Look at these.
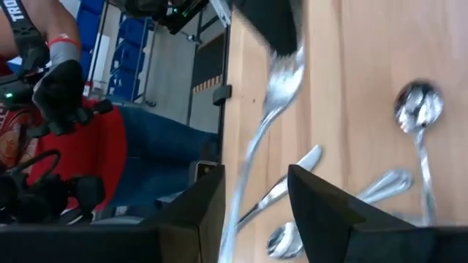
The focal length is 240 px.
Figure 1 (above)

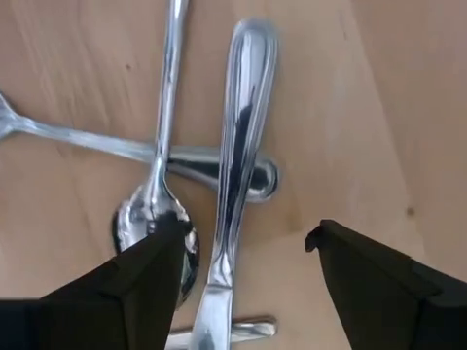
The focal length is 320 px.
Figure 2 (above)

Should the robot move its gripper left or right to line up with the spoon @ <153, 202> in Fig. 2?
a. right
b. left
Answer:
b
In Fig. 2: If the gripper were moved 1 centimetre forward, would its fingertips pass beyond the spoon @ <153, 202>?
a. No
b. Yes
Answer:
a
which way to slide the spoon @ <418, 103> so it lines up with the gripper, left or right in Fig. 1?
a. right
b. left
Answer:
b
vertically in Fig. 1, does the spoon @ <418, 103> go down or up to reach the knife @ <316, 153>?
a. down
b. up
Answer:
a
